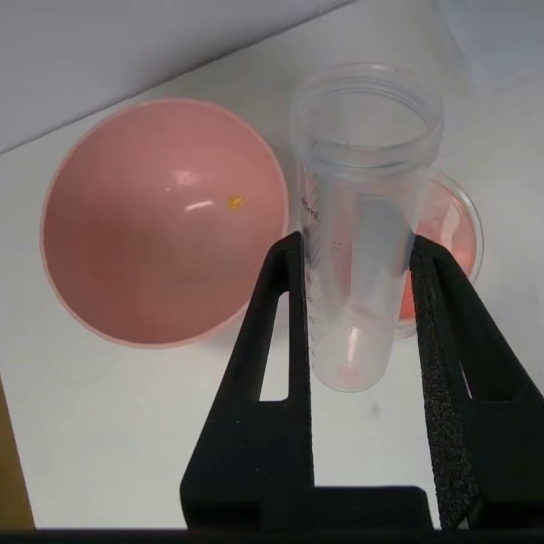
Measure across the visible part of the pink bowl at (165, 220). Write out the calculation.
Actual span ~ 14.8 cm
Edge pixels: (100, 334), (221, 107)
Span in the image = sqrt((221 - 100)**2 + (334 - 107)**2) = 257 px
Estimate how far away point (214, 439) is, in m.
0.07
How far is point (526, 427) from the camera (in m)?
0.07
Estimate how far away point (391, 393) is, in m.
0.32
